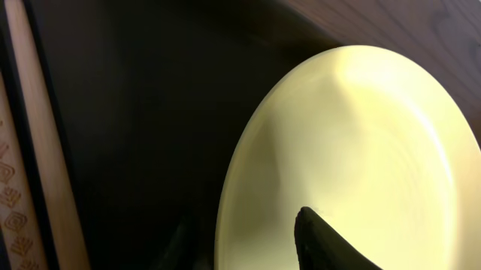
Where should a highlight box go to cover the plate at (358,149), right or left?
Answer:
right
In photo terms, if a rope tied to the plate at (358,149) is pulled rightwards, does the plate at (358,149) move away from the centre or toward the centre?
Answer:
away from the centre
